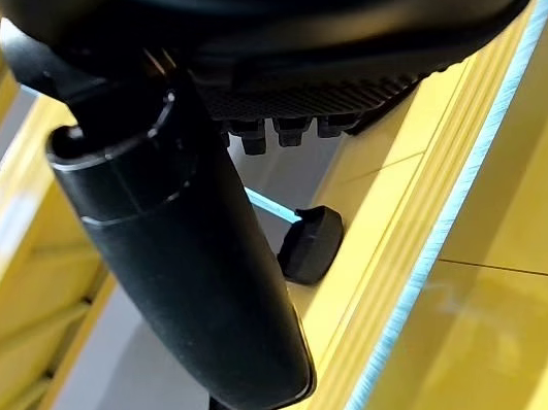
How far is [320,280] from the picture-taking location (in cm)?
46.6

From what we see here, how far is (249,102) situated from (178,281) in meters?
0.042

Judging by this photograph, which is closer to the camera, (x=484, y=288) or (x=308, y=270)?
(x=308, y=270)

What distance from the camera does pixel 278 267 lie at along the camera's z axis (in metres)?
0.082

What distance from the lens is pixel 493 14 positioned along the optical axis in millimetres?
50

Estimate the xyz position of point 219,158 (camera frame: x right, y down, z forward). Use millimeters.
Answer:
(-11, -9, 63)

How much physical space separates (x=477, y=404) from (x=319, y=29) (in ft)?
2.153

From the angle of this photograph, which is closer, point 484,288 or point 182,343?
point 182,343

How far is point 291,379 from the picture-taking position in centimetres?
8.7

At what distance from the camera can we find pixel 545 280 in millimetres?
519

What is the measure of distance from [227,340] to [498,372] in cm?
61.1

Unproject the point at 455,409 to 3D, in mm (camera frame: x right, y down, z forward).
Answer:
(314, 355, 530)

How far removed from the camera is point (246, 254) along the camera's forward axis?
0.070 metres

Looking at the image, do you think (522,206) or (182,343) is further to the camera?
(522,206)

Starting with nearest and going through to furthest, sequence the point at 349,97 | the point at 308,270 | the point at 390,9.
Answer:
the point at 390,9
the point at 349,97
the point at 308,270

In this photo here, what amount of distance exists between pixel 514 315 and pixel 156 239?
66.1cm

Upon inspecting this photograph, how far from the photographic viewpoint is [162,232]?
0.059 meters

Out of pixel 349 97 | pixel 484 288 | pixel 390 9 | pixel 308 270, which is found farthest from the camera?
pixel 484 288

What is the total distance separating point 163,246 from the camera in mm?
60

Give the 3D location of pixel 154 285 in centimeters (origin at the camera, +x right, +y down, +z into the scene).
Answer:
(-2.6, 1.7, 6.5)

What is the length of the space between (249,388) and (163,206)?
5.8 cm

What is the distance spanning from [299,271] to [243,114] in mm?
421

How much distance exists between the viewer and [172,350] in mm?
77
